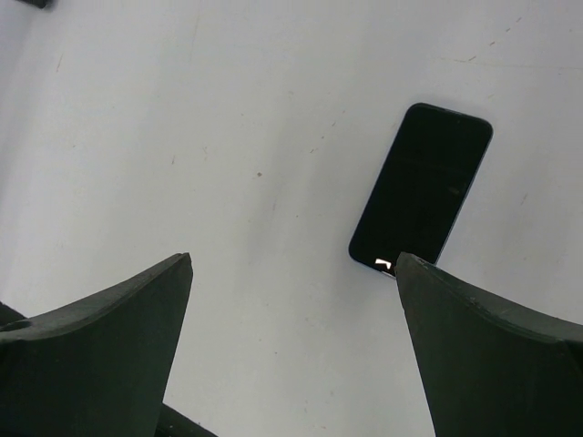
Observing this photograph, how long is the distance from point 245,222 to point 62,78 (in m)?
0.335

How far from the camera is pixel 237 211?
13.91 inches

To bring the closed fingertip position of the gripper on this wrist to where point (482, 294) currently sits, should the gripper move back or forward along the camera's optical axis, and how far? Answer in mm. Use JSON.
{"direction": "back", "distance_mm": 51}

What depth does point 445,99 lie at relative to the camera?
0.302 meters

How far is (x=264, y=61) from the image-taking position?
1.195ft

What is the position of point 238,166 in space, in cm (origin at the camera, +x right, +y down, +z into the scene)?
(-5.8, -5.5, 35.9)

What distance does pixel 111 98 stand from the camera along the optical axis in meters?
0.427

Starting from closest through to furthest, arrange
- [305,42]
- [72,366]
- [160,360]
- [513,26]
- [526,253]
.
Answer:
[72,366] → [160,360] → [526,253] → [513,26] → [305,42]

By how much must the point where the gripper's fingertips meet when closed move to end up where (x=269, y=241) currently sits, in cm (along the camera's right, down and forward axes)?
(-2.4, 0.3, 18.9)

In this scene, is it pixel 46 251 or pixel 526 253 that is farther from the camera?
pixel 46 251

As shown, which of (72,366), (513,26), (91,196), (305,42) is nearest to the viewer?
(72,366)

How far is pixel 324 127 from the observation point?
1.097ft

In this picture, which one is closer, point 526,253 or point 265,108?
point 526,253

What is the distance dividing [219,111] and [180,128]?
49mm

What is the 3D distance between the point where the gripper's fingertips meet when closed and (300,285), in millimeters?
179

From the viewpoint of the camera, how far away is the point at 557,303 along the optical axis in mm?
259

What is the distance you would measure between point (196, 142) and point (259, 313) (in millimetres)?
191

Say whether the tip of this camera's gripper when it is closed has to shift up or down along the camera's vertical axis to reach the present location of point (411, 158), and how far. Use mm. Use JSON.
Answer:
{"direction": "up", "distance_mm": 69}

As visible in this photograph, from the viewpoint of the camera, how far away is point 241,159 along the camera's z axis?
0.359 metres

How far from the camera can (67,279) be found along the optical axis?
16.32 inches

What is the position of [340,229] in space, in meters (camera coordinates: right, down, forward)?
(0.040, 0.008, 0.318)

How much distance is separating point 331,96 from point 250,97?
3.36 inches

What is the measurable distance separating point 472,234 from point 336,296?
0.122m

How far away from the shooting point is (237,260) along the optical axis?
347 millimetres

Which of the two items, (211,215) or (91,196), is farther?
(91,196)

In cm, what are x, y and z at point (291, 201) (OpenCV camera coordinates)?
(-0.4, -1.8, 33.6)

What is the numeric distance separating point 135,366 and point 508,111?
1.030 ft
